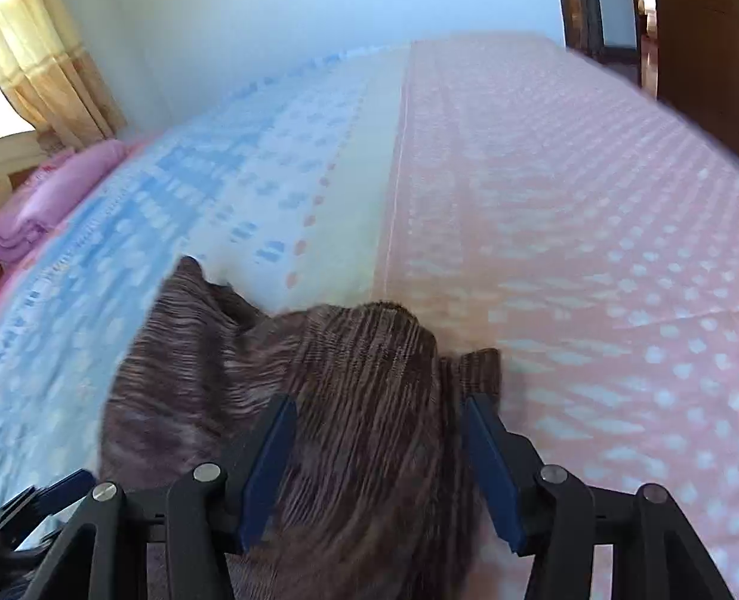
**Question:** Could you estimate how far the spot at 560,89 is from the camera?
**Answer:** 0.399 m.

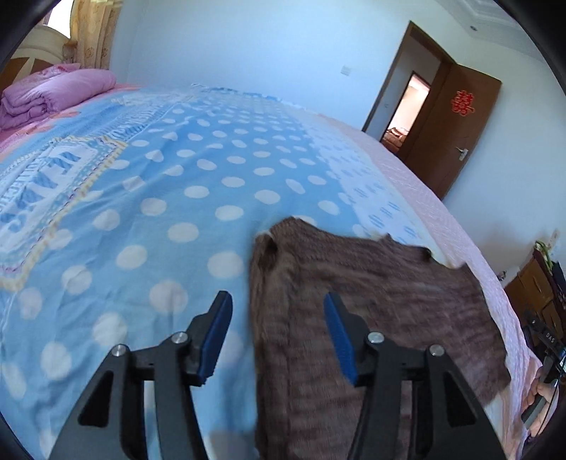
**Question:** Could you estimate how far the spot at 137,117 is from the camera?
**Answer:** 0.361 m.

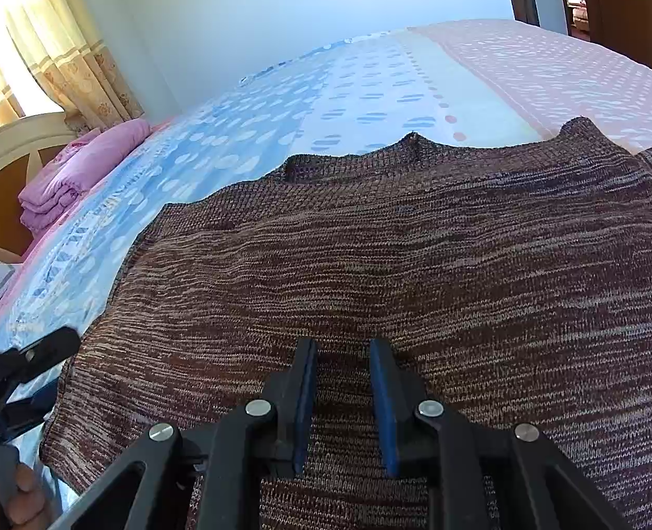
**Question:** Could you estimate how far the spot at 451,91 is from the camera?
**Answer:** 0.301 m.

